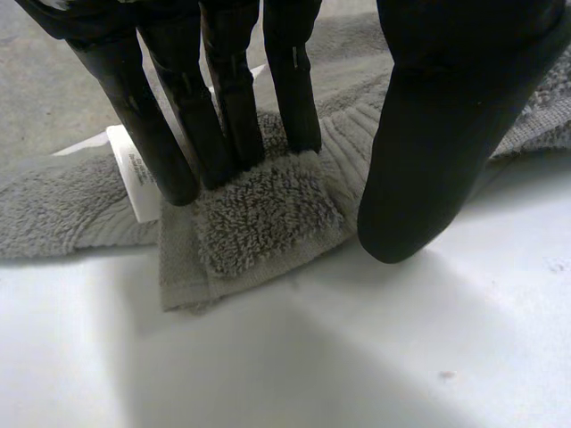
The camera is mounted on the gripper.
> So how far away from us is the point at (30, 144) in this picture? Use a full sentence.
The depth of the point at (30, 144) is 47.8 centimeters.
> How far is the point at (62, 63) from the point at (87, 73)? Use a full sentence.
The point at (62, 63) and the point at (87, 73) are 3.1 centimeters apart.
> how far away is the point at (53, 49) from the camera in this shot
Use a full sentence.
The point at (53, 49) has a depth from the camera of 46.7 centimeters.
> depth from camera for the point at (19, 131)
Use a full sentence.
The point at (19, 131) lies at roughly 46.7 centimeters from the camera.
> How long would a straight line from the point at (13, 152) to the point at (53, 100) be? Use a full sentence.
The segment joining the point at (13, 152) and the point at (53, 100) has a length of 8.8 centimeters.
